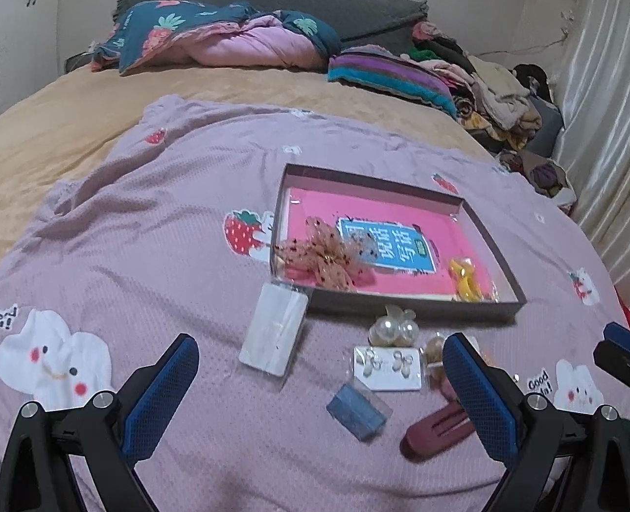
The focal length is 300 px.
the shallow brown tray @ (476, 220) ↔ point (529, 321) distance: 18 cm
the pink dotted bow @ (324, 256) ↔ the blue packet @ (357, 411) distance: 16 cm
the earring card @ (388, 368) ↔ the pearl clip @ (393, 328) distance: 4 cm
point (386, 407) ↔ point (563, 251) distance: 57 cm
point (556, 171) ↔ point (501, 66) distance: 89 cm
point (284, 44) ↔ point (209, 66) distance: 34 cm
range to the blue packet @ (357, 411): 20 cm
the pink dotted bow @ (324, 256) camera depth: 31 cm
